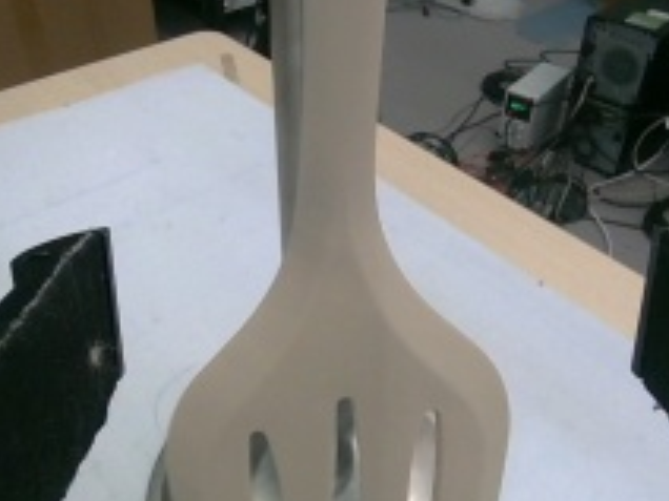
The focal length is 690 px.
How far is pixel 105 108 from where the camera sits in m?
0.57

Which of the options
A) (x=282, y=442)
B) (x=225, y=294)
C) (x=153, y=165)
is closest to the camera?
(x=282, y=442)

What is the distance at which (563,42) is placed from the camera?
7.375ft

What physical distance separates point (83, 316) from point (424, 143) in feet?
5.58

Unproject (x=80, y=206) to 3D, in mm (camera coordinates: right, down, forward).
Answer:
(-175, -30, 463)

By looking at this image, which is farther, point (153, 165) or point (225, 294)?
point (153, 165)

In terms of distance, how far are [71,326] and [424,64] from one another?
213.0 cm

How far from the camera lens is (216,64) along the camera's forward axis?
662 millimetres

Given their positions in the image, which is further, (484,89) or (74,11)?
(484,89)

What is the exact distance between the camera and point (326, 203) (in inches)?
4.98

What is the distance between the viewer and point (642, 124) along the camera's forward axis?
5.170 ft

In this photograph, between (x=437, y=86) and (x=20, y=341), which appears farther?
(x=437, y=86)

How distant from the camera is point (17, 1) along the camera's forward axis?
1729 millimetres

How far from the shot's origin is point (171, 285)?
1.325 ft

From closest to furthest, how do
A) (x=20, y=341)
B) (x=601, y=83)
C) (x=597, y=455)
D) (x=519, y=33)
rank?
(x=20, y=341), (x=597, y=455), (x=601, y=83), (x=519, y=33)

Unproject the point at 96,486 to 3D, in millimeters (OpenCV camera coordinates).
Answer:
(-107, 106, 303)

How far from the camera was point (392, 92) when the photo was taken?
1.97 meters

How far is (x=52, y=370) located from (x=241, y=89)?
0.54 meters

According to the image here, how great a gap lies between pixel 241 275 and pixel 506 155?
135.7 centimetres

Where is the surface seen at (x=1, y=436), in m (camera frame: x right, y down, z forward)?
(-0.033, 0.018, 0.067)

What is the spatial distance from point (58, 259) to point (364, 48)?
62 mm

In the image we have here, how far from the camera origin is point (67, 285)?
8.3 cm

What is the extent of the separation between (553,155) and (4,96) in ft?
4.42
